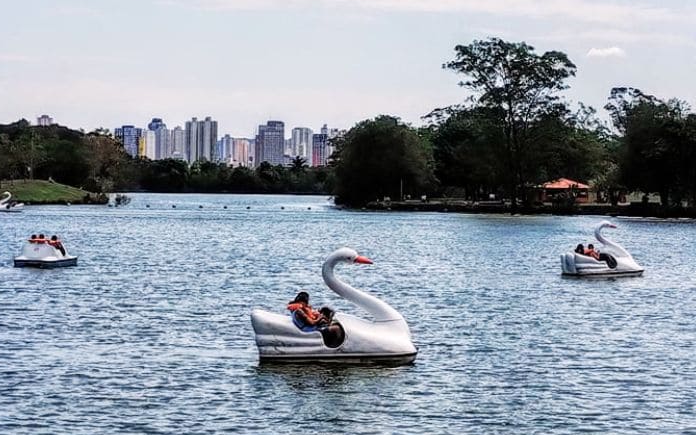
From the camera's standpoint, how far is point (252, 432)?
16.4m

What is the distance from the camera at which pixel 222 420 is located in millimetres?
17194

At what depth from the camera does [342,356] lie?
72.6ft

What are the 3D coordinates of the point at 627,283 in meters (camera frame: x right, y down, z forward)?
(9.99, 2.36, 44.31)

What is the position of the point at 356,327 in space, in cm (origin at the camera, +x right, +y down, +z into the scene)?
(15, 197, 2224)

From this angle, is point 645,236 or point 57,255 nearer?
point 57,255

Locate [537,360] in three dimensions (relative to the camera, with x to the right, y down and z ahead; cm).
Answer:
(367, 277, 2405)

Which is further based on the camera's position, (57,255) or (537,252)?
(537,252)

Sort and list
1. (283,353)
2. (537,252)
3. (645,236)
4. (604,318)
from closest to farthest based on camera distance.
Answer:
(283,353) → (604,318) → (537,252) → (645,236)

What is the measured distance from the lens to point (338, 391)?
19647 millimetres

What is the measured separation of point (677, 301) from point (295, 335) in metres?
19.0

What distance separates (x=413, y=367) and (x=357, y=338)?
124cm

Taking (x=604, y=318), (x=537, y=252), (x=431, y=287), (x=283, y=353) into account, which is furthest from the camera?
(x=537, y=252)

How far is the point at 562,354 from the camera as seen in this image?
82.1 feet

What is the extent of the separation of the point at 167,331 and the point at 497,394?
10205 mm

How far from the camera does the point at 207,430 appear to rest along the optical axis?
1649 cm

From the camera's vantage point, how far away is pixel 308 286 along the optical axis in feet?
136

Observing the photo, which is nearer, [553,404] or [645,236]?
[553,404]

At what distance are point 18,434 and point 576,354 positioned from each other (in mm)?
12673

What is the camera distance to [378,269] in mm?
50030

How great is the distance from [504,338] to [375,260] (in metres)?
28.7

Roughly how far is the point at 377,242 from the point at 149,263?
21.6m

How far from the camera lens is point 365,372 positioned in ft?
70.9
